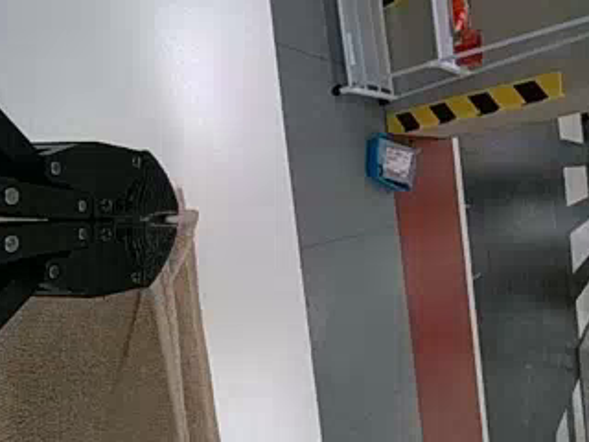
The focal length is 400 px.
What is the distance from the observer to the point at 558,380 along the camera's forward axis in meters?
4.464

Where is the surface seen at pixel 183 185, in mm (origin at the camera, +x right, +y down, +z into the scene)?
(-91, -30, 332)

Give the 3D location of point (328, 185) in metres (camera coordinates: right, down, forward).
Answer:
(0.148, -0.156, 1.726)

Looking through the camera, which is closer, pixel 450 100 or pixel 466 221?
pixel 450 100

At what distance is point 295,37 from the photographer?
5.383ft

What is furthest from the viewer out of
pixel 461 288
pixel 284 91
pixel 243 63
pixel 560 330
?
pixel 560 330

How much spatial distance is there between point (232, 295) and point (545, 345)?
488.2cm

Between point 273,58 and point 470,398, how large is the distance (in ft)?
9.706

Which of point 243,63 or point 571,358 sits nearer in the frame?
point 243,63

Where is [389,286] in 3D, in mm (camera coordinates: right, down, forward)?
(487, 336, 2033)

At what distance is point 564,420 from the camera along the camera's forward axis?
176.07 inches

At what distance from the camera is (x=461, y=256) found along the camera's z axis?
2.728 m

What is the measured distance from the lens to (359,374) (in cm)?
182.1

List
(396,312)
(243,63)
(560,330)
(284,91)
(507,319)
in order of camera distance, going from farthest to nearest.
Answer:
(560,330) > (507,319) > (396,312) > (284,91) > (243,63)

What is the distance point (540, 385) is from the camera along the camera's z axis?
3958 millimetres

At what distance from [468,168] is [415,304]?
1.278m

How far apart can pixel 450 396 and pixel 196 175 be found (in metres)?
2.649

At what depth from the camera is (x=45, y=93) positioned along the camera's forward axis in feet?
0.882

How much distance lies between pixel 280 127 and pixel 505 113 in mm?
1780

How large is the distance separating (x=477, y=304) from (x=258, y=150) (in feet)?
9.710

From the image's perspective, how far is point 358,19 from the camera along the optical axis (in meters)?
1.809

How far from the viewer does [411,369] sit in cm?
214.9

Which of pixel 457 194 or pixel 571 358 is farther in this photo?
pixel 571 358
